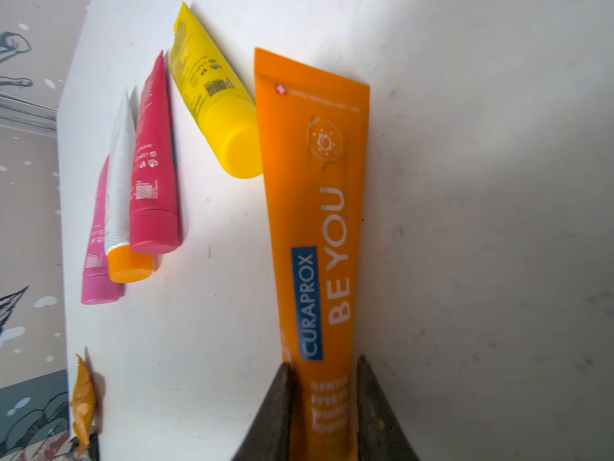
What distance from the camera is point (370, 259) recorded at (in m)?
0.095

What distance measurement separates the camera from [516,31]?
0.066 meters

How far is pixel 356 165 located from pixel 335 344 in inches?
2.18

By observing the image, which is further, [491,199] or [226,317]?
[226,317]

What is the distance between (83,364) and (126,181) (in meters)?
0.301

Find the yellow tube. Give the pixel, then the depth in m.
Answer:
(214, 92), 0.123 m

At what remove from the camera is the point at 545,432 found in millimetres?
63

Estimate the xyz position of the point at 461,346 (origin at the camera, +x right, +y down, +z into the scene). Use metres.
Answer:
(0.047, 0.033, 0.075)

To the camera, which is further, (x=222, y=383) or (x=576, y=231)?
(x=222, y=383)

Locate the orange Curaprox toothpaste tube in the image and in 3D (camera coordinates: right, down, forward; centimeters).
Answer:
(314, 240), at (0.2, 0.3, 8.1)

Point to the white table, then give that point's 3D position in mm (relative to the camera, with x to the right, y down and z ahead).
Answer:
[512, 240], at (56, 2, 67)

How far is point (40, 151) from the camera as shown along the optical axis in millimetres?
590

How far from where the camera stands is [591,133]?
0.057 m

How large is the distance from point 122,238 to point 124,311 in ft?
0.341

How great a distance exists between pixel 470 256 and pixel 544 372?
32mm

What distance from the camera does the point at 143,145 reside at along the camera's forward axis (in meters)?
0.186

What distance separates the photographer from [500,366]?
6.9cm

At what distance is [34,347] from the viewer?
19.77 inches

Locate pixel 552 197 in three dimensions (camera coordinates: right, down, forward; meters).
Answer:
(0.062, -0.008, 0.062)

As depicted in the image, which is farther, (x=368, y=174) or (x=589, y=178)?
(x=368, y=174)
